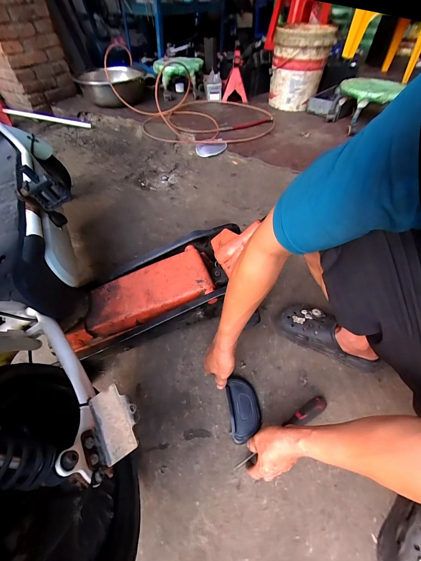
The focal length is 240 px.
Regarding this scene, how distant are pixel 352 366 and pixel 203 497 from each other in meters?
0.43

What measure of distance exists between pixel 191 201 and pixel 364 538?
1.06m

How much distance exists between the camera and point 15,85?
1513 millimetres

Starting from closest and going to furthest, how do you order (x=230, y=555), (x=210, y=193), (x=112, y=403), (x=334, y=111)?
(x=112, y=403), (x=230, y=555), (x=210, y=193), (x=334, y=111)

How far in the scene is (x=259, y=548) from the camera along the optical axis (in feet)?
1.38

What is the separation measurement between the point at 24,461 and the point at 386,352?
49.9 cm

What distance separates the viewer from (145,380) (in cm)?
60.9

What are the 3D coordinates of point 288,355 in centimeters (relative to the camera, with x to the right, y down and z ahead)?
(19.9, 19.1, 61.3)

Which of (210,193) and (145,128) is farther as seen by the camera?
(145,128)

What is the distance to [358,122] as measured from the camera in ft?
3.79

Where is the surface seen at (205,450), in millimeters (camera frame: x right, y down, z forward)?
(-11, 360, 511)

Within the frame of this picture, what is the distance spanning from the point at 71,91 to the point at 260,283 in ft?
7.48

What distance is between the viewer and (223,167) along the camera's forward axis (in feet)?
3.61

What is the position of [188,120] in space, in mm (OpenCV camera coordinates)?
(-146, -1069, 1606)

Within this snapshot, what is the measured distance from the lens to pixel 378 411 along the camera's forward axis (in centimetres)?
52.7

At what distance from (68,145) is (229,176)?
1088mm

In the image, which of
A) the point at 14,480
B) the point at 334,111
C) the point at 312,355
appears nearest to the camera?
the point at 14,480

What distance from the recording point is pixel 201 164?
3.726 ft

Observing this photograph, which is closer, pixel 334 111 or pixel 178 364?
pixel 178 364

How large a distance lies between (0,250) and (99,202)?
27.89 inches

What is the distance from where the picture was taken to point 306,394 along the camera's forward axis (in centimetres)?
55.7

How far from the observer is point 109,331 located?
57.8 cm

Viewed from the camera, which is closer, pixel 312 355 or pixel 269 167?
pixel 312 355
